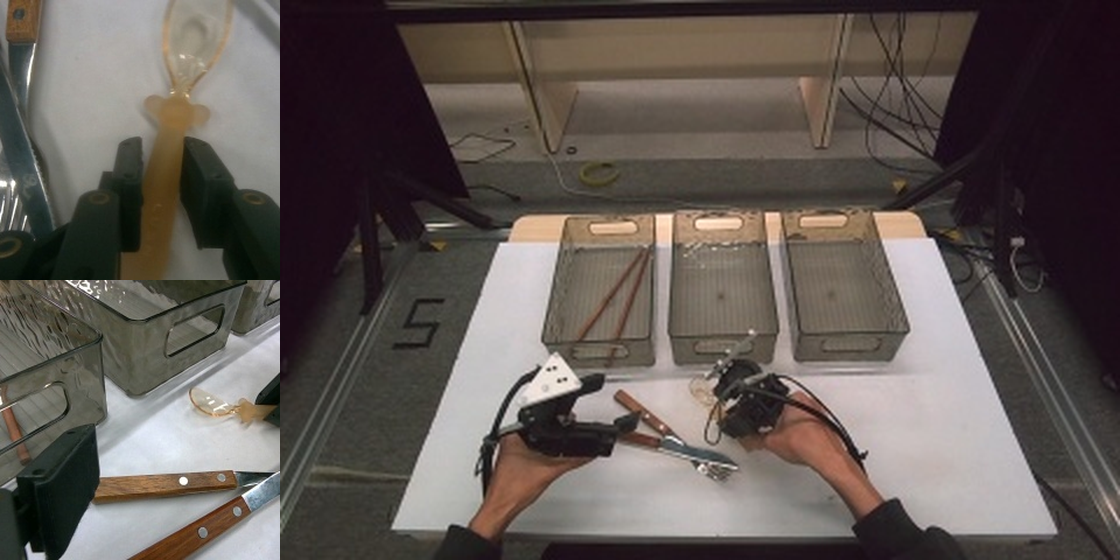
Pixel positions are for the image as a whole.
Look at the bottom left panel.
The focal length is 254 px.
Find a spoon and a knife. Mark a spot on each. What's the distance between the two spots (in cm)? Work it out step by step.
Spoon: at (212, 404), depth ≈ 24.2 cm
Knife: at (163, 485), depth ≈ 16.9 cm
Offset across the image ≈ 7.4 cm
Depth offset = 24.2 - 16.9 = 7.3 cm
Straight-line distance = √(offset across the image² + depth offset²) = √(7.4² + 7.3²) = 10.4 cm
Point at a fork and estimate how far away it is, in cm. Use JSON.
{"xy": [198, 530], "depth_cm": 15.1}
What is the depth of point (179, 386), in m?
0.252
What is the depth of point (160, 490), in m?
0.166
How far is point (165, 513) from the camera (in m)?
0.167
